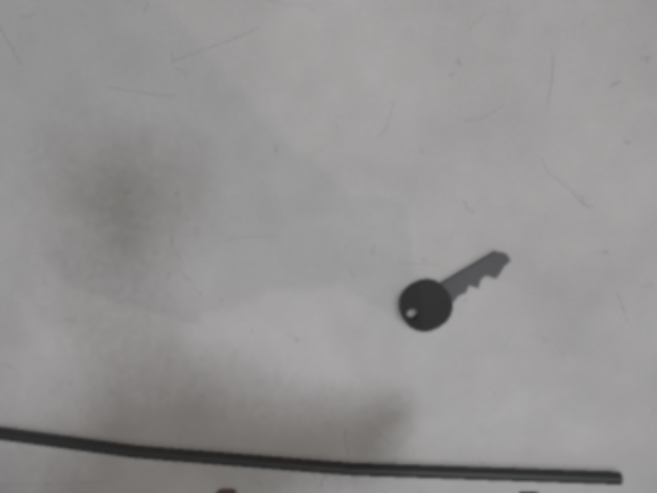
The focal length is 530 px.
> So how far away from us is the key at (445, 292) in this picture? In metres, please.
The depth is 0.191 m.
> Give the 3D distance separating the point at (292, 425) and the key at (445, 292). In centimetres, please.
It comes to 8.1 cm.
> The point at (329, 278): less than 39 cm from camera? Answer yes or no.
yes
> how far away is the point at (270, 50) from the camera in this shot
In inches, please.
It's roughly 7.1 in from the lens.
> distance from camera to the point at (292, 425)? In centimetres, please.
It's 20.8 cm away.
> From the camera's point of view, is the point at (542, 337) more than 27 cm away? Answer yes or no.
no
